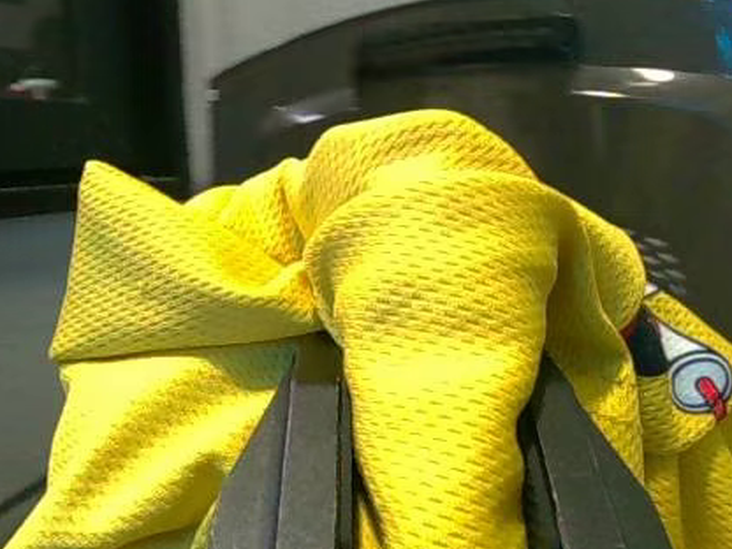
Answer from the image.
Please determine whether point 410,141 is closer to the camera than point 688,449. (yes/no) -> yes
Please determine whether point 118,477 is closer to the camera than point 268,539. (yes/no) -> no
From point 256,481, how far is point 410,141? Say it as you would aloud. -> five centimetres
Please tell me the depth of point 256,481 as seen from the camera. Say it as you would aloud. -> seven centimetres
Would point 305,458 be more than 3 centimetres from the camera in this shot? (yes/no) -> yes
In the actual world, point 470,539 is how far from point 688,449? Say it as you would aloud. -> seven centimetres
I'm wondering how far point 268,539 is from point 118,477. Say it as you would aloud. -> five centimetres
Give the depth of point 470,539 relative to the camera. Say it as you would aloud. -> seven centimetres
